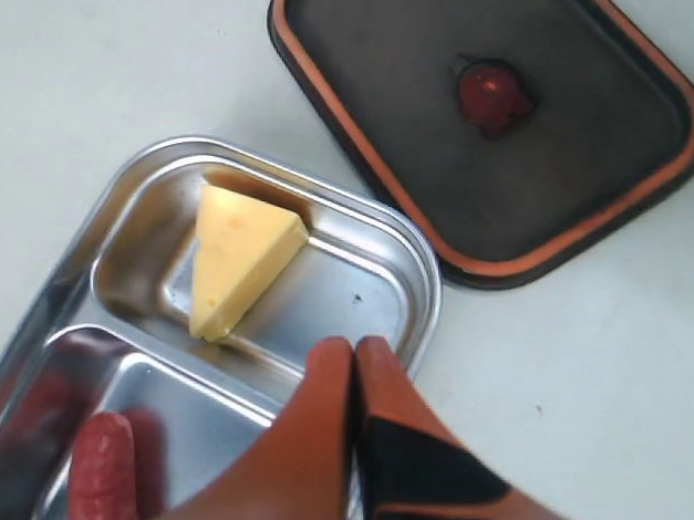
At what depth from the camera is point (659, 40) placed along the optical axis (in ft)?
0.876

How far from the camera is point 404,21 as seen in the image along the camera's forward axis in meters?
0.289

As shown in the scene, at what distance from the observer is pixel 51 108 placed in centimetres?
30.7

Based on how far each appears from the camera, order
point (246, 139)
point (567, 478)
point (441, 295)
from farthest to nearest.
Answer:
1. point (246, 139)
2. point (567, 478)
3. point (441, 295)

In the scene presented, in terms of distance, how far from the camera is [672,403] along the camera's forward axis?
0.771 feet

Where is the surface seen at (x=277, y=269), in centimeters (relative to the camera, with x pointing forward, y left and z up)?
(26.0, 3.3, -0.4)

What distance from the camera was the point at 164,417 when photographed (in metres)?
0.262

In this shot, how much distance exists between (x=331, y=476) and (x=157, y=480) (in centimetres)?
21.8

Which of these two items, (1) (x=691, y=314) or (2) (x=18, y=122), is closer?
(1) (x=691, y=314)

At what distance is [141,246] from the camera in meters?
0.252

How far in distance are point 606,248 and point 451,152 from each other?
0.276 feet

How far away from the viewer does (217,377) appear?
0.709 feet

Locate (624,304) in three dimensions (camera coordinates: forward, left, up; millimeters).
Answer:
(245, -123, -20)

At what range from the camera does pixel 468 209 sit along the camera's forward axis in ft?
0.858

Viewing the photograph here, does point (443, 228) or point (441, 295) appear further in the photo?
point (443, 228)

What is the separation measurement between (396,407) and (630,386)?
0.191 meters

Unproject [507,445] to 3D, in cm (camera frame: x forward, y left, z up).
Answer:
(23.9, -6.9, -7.9)

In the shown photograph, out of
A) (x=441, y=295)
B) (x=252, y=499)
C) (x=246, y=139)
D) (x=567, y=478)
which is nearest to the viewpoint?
(x=252, y=499)

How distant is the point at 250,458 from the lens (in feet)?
0.243

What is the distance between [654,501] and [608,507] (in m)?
0.019

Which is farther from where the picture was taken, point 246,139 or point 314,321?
point 246,139

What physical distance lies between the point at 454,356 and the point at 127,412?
0.156 m

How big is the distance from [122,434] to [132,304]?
5.6 cm
